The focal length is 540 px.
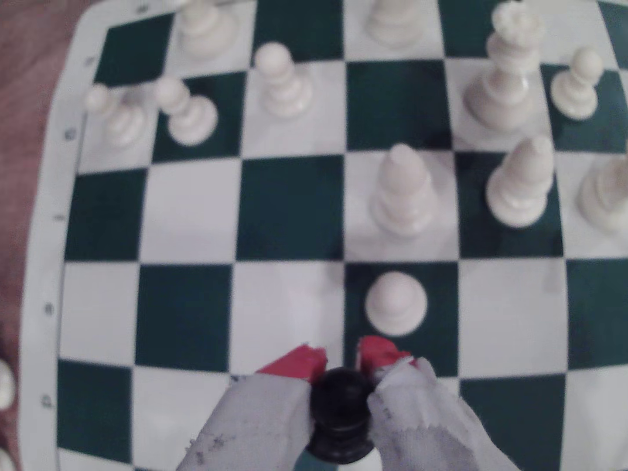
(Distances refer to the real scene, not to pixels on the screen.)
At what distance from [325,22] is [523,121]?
0.281ft

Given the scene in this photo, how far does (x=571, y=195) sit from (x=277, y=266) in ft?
0.34

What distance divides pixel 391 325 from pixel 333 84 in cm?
8.8

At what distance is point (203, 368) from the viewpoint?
0.17 meters

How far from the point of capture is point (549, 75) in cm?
17.6

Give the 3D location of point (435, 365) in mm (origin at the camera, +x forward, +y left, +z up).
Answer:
(159, -37, -40)

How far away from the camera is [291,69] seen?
0.17m

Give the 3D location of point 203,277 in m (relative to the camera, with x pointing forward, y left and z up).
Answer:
(0.180, 0.037, -0.014)

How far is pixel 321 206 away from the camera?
17.9cm

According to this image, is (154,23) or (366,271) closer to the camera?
(366,271)

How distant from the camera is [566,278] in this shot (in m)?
0.16

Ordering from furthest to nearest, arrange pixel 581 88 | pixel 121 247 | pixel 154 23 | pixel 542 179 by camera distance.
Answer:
pixel 154 23, pixel 121 247, pixel 581 88, pixel 542 179

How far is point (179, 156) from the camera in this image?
0.635 feet

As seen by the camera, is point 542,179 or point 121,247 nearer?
point 542,179

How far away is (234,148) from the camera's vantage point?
19.0 cm

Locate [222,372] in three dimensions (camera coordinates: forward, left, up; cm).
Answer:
(17.1, 3.0, -4.5)

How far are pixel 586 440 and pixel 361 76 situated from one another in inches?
5.97

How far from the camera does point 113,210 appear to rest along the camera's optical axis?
0.19 metres

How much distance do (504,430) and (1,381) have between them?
19.1cm

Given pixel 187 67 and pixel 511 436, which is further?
pixel 187 67

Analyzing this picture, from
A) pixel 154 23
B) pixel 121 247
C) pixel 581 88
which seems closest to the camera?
pixel 581 88

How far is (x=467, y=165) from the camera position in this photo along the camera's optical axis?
0.17 m

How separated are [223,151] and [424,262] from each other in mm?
81
